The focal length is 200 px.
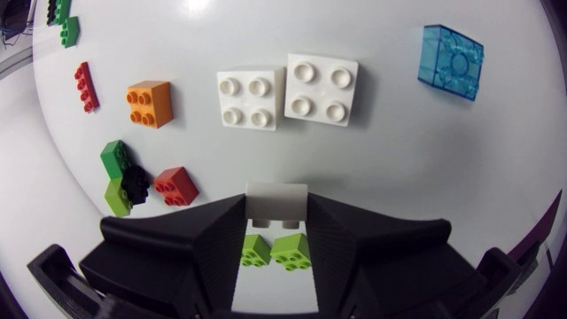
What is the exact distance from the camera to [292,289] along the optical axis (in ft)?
0.790

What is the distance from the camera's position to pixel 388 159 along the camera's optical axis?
112 mm

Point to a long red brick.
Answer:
(84, 88)

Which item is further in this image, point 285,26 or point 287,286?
point 287,286

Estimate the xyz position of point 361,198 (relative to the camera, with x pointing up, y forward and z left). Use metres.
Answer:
(-0.039, 0.131, -0.062)

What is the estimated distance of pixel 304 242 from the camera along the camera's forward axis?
0.162 meters

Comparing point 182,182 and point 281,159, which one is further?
point 182,182

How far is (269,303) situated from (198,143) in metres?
0.360

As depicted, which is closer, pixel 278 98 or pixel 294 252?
pixel 278 98

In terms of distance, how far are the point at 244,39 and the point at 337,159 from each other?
0.091 meters

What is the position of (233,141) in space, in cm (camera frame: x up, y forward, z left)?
(0.2, 13.8, 2.8)

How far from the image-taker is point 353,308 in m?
0.034

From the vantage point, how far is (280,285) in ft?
0.799

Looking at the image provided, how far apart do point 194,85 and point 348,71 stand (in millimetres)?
98

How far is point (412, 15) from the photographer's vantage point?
0.069 metres

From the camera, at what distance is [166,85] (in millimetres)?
129

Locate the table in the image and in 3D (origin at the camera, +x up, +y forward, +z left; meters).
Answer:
[425, 159], at (-0.010, 0.103, -0.098)

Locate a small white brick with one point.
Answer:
(276, 197)

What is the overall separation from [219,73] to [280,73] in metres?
0.031

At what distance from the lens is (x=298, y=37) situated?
3.71 inches

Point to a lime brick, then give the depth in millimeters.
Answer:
[276,251], 164 millimeters

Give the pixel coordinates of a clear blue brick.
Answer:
[452, 62]

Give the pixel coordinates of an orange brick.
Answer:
[148, 103]
